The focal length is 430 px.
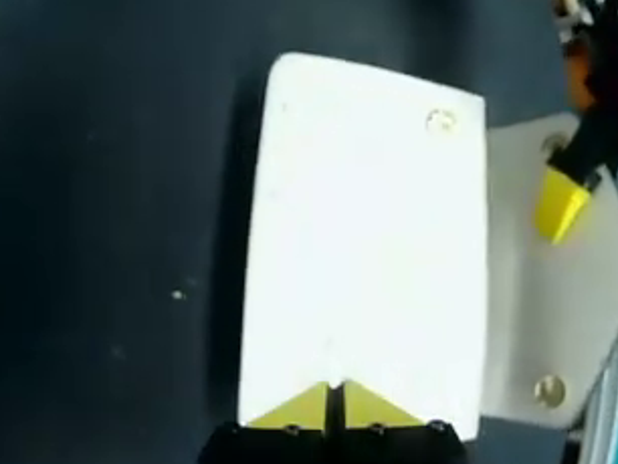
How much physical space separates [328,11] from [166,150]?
169mm

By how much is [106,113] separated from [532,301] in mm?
259

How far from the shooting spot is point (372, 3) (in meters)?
0.323

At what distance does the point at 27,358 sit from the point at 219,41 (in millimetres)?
209

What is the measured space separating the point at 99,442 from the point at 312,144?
0.187 m

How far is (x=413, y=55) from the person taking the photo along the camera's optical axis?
0.345m

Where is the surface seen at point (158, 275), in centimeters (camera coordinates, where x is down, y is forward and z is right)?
(2.3, 21.3, -7.9)

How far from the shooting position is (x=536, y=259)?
224 mm

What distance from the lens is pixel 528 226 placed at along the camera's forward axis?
231 mm

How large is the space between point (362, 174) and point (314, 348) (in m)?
0.085

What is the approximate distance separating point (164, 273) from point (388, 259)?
4.52 inches

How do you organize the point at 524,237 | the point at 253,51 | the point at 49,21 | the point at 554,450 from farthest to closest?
the point at 554,450 > the point at 253,51 > the point at 524,237 > the point at 49,21

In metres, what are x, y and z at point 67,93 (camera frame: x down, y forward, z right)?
(-0.071, 0.190, -0.127)

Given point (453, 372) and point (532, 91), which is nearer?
point (453, 372)

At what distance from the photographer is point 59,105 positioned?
0.187 m

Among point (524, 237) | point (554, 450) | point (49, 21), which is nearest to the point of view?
point (49, 21)

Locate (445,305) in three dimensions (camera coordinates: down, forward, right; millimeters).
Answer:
(37, 204, 68)

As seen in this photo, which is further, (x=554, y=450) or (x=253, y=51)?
(x=554, y=450)

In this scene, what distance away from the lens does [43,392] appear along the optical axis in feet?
0.562

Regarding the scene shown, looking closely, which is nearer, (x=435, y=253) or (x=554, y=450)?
(x=435, y=253)

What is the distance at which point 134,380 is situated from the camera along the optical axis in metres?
0.199

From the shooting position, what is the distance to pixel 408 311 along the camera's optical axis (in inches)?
7.88

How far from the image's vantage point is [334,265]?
19.6 centimetres
